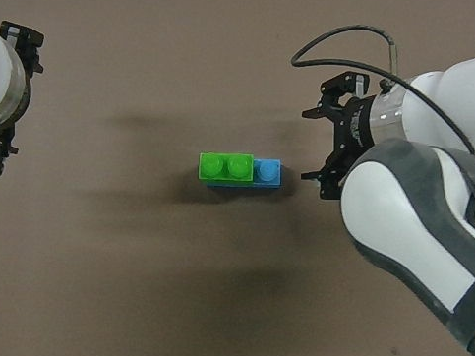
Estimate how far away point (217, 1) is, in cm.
88.6
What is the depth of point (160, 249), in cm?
84.8
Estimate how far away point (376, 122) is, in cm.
63.6
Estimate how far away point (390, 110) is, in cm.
62.0
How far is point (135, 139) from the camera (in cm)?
87.2
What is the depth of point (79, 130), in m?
0.870
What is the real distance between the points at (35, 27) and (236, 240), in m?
0.384
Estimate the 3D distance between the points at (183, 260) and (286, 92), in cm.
25.2
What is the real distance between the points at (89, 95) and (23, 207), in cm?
16.5
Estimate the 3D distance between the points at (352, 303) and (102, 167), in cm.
36.0
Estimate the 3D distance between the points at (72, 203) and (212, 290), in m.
0.211
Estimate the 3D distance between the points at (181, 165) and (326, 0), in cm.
28.8
